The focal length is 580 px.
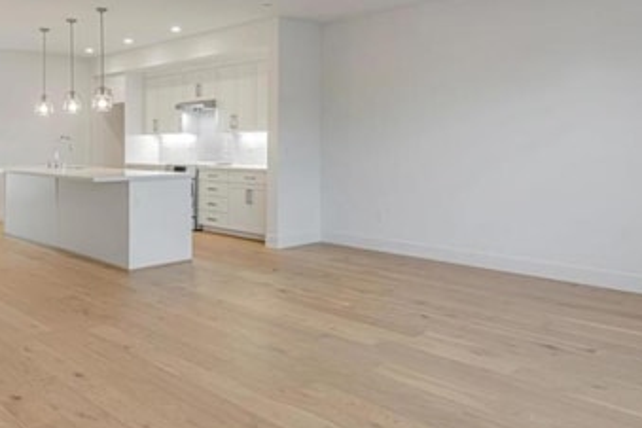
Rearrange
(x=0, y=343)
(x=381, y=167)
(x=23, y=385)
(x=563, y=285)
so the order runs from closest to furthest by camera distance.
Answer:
(x=23, y=385), (x=0, y=343), (x=563, y=285), (x=381, y=167)

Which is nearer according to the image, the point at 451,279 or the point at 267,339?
the point at 267,339

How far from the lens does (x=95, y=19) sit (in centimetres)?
658

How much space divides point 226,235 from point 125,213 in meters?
2.52

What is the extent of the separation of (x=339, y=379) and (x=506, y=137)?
3709mm

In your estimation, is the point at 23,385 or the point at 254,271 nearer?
the point at 23,385

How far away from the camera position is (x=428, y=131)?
6542 millimetres

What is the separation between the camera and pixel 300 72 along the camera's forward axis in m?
7.07

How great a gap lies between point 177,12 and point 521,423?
17.7ft

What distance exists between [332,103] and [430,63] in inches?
53.9

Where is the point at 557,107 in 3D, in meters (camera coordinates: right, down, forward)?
(2.15, -1.01, 5.70)

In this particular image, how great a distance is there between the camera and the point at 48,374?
9.85 ft

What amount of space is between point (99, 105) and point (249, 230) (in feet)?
8.56

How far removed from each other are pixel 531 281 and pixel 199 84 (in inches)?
209

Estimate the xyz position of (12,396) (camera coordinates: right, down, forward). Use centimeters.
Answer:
(-151, 89, 271)

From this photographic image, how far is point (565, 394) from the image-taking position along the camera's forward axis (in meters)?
3.16

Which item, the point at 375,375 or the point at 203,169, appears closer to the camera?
the point at 375,375

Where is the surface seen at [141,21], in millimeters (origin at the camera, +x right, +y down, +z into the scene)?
(-2206, -2352, 6770)

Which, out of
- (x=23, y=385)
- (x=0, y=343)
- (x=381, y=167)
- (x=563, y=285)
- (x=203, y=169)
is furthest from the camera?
(x=203, y=169)

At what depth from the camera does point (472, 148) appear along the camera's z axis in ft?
20.5

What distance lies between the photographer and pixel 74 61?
9.15m

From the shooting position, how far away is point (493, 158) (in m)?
6.12

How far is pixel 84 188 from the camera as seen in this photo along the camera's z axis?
617 centimetres
